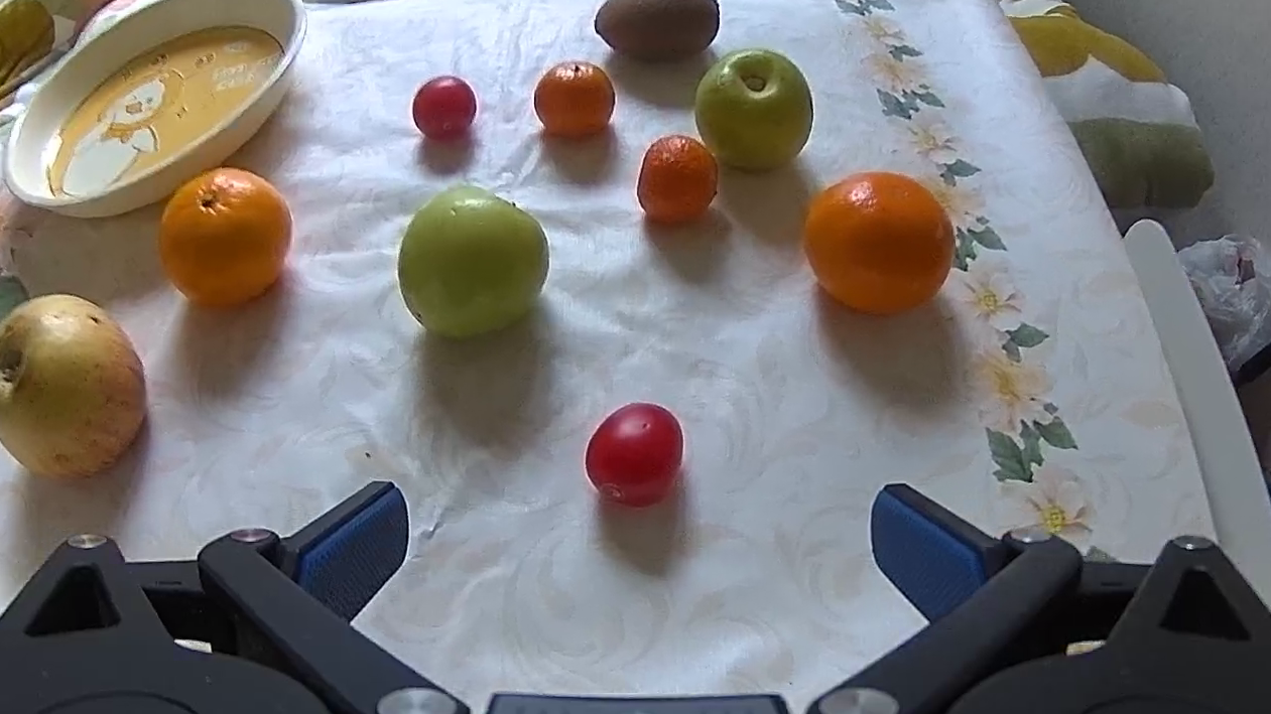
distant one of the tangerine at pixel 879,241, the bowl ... The bowl
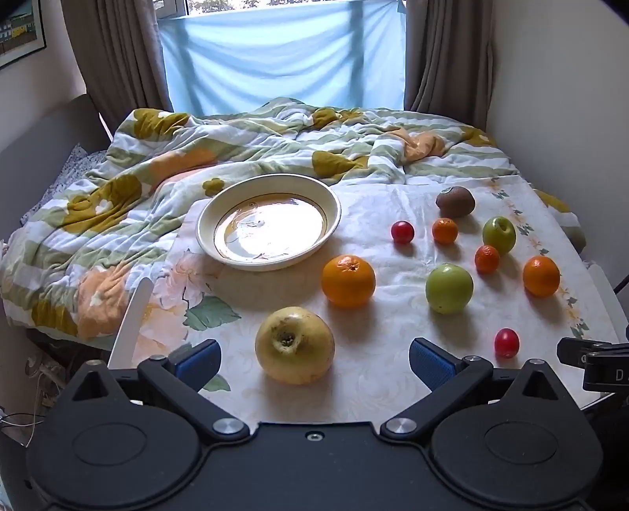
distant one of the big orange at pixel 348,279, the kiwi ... The kiwi
